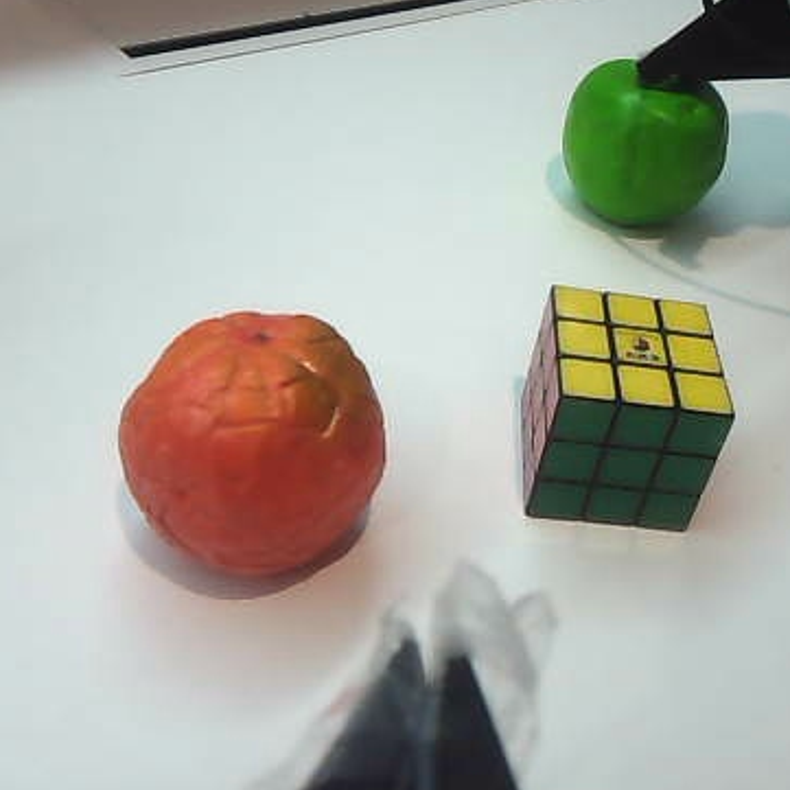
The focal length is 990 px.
<question>How far forward is the cube @ (620, 408), measured from the fingertips along where the gripper points in centimeters? A rough figure will do. Return JSON.</question>
<answer>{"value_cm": 19}</answer>
<question>What's the lateral misalignment of the cube @ (620, 408) relative to the jaws in centimeters? A rough figure will do. Return JSON. Use signs: + is right.</question>
<answer>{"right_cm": 4}</answer>
